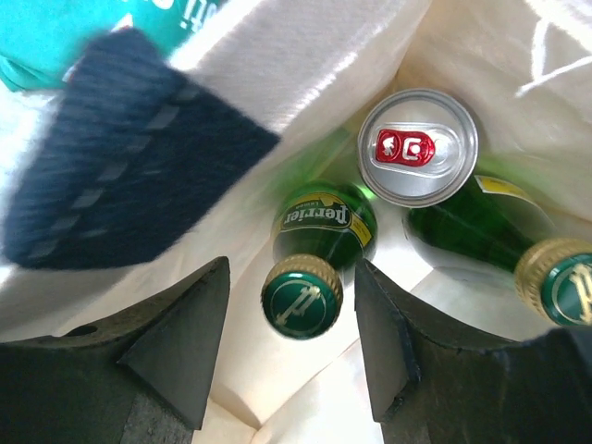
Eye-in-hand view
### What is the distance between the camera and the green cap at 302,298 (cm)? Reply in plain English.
Measured from the camera, the green cap at 302,298 is 12.0 cm away.

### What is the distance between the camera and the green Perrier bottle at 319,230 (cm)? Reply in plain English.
Measured from the camera, the green Perrier bottle at 319,230 is 16.6 cm away.

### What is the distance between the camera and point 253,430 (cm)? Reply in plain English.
Measured from the camera, point 253,430 is 32.9 cm away.

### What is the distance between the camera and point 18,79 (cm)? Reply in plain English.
Measured from the camera, point 18,79 is 29.0 cm away.

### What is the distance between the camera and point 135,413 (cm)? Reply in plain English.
Measured from the camera, point 135,413 is 7.0 cm away.

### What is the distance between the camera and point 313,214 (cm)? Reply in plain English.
Measured from the camera, point 313,214 is 17.6 cm away.

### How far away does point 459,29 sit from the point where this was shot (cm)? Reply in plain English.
Along the camera's viewing axis, point 459,29 is 9.1 cm out.

